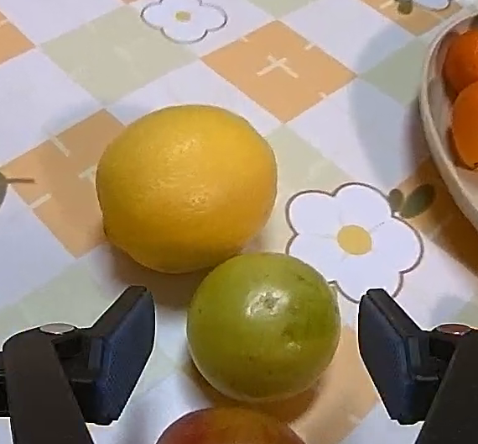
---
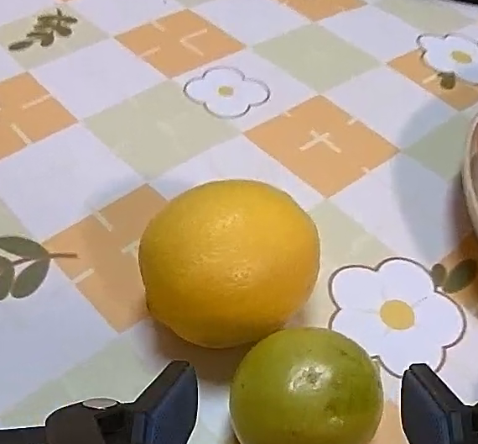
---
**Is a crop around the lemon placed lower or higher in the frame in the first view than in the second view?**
higher

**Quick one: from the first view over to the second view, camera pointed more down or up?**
up

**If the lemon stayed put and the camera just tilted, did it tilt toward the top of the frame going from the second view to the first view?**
no

